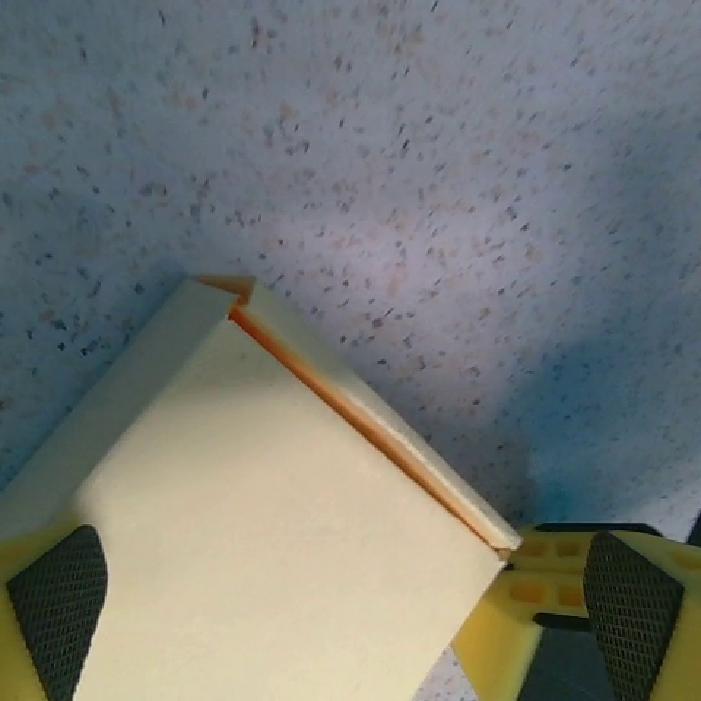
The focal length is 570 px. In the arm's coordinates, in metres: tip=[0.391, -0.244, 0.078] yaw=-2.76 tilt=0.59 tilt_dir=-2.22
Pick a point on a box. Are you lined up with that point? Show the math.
Box: pixel (263, 526)
Spot straight below the gripper: (280, 498)
Error right in the image ~ -0.004 m
Error up in the image ~ -0.005 m
Image right, in the arm's axes = (cos(yaw), sin(yaw)) = (cos(-2.76), sin(-2.76)) = (-0.928, -0.372)
Image up, in the arm's axes = (-sin(yaw), cos(yaw)) = (0.372, -0.928)
Move = error right * image right + error up * image up = -0.004 * (-0.928, -0.372) + (-0.005) * (0.372, -0.928) = (0.002, 0.006) m
New position = tip + move = (0.391, -0.244) + (0.002, 0.006) = (0.393, -0.238) m
Length of the move = sqrt(0.002**2 + 0.006**2) = 0.006 m
Lined up (within 0.02 m)? 0.006 < 0.02, so yes
